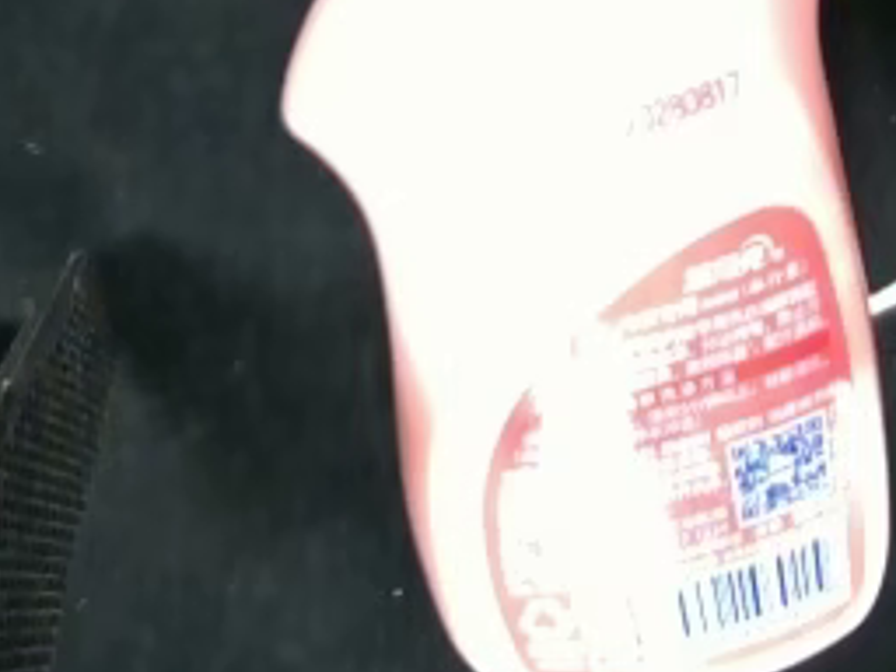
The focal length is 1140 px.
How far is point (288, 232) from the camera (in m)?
0.12
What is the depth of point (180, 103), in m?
0.12
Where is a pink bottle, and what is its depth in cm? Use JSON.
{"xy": [589, 267], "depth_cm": 9.9}
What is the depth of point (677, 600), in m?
0.11
